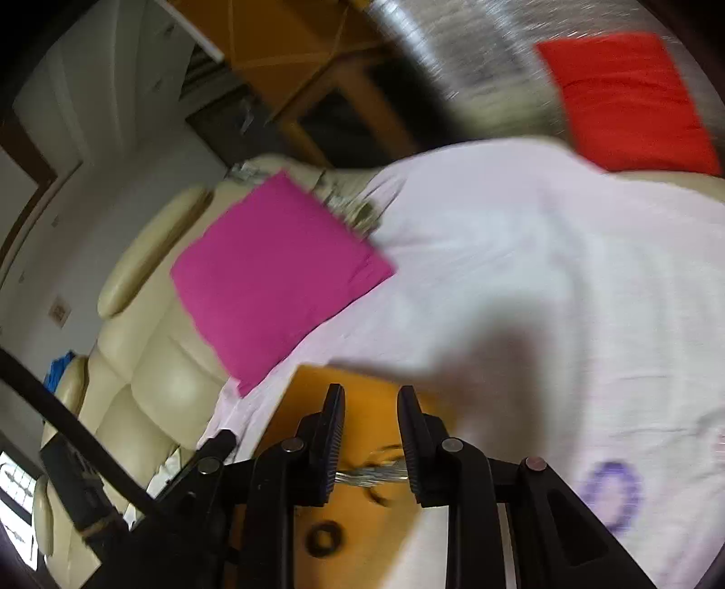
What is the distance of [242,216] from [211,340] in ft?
0.866

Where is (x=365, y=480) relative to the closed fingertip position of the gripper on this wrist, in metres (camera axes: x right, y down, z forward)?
(-0.002, 0.119, 0.109)

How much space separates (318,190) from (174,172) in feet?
13.066

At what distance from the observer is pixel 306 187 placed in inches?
26.93

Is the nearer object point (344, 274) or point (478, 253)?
point (478, 253)

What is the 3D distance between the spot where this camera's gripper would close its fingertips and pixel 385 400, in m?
0.166

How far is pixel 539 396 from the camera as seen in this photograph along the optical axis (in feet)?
0.665

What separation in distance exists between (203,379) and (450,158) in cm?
72.0

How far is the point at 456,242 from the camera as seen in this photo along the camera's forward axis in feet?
1.451

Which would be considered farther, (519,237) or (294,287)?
(294,287)

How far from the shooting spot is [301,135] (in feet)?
2.681

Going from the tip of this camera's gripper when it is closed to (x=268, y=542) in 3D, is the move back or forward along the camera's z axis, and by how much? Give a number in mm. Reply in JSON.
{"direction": "back", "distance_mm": 87}

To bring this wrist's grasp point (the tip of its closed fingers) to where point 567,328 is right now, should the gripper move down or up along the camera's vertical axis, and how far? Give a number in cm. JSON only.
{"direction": "up", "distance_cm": 2.7}

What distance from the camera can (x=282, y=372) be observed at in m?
0.473

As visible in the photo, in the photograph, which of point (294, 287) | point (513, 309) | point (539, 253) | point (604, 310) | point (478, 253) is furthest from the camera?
point (294, 287)

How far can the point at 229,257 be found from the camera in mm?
496

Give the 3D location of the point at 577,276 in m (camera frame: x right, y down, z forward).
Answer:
(0.237, -0.048, 0.245)

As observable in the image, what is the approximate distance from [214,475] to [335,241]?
18.42 inches

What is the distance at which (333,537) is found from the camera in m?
0.216

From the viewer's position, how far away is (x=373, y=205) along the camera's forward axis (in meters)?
0.518

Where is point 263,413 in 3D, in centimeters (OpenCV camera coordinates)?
(-17.8, 16.2, 43.5)

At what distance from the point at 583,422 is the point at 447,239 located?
1.218 feet

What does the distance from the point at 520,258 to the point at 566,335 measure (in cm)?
14.6

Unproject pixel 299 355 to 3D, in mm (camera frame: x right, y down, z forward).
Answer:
(-118, 64, 475)

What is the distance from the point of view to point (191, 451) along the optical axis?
1.968ft

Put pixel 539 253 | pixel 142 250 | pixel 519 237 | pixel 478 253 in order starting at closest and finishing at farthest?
pixel 539 253, pixel 519 237, pixel 478 253, pixel 142 250
